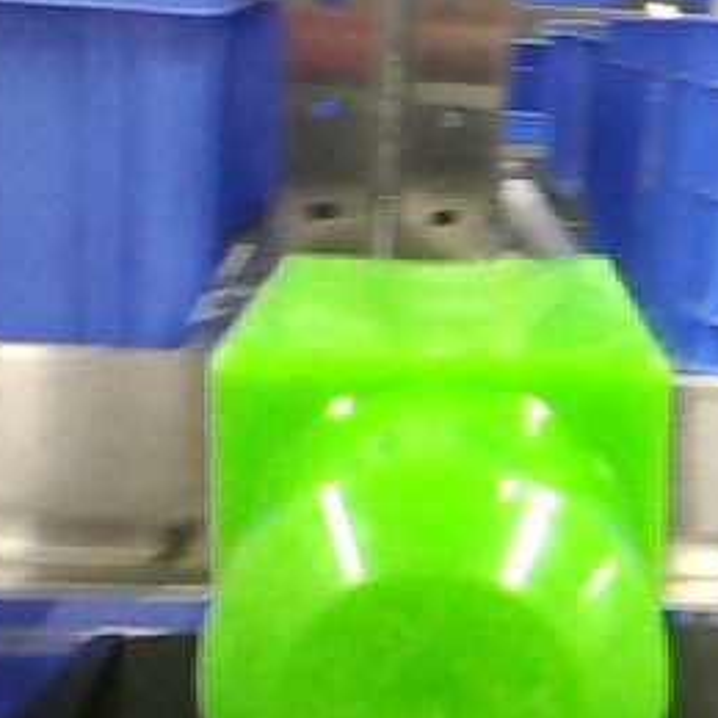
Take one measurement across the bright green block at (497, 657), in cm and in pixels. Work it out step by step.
True span ≈ 3.0 cm
Opposite edges: (205, 655), (664, 659)
Span in pixels = √((664 - 205)² + (659 - 655)²) = 459 px
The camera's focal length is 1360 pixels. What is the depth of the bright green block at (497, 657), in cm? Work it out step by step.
Distance = focal length × true span / span in pixels = 1360 × 3.0 / 459 = 8.9 cm
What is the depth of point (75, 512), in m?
0.564
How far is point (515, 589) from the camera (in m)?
0.084
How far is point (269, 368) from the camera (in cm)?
9.6
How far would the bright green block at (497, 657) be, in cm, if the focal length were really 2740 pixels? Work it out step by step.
Distance = focal length × true span / span in pixels = 2740 × 3.0 / 459 = 17.9 cm
